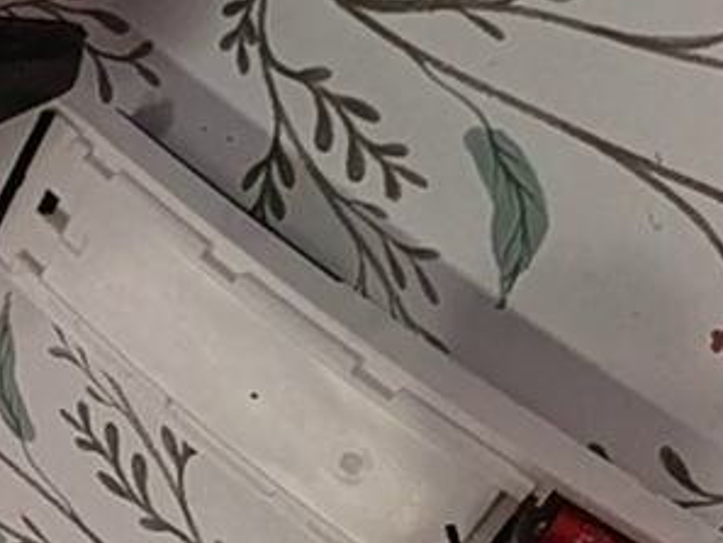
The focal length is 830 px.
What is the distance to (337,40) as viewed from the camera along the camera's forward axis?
0.131 metres

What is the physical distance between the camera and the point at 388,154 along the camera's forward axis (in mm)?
129

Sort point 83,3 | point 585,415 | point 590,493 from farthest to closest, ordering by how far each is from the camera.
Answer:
point 83,3 → point 585,415 → point 590,493

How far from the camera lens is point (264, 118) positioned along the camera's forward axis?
13.6cm

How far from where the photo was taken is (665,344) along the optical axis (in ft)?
0.383

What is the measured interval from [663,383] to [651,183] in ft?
0.098

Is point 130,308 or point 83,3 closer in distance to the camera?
point 130,308

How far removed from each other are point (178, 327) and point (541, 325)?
0.053 meters

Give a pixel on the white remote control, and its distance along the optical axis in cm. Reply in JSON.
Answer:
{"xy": [256, 351], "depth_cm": 11.2}

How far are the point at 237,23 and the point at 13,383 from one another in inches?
3.27

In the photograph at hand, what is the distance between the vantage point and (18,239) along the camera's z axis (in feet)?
0.413

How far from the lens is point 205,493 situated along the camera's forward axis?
0.469 ft

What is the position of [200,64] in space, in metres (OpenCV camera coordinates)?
(-0.028, -0.035, 0.140)

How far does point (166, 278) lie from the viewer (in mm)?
116

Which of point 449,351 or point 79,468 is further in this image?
point 79,468

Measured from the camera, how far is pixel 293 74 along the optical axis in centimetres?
13.4

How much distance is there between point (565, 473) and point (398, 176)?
5.2cm

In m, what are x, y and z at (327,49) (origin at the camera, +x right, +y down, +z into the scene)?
(-0.006, -0.036, 0.132)
